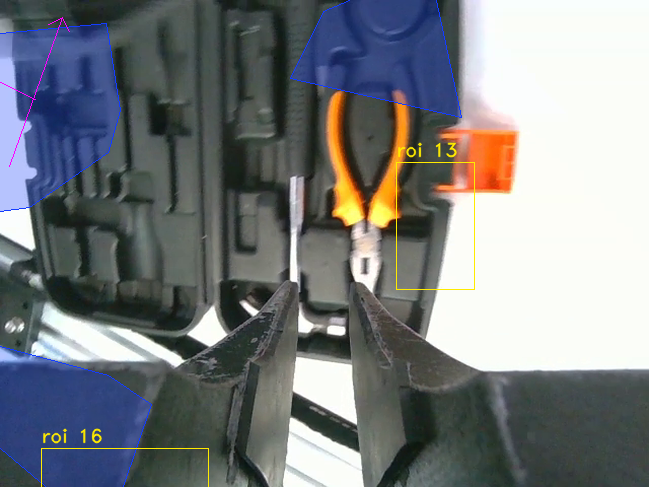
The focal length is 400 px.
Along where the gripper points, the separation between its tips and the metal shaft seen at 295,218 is 8.8 centimetres.
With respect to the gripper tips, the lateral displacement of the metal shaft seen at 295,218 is 1.8 centimetres to the left.
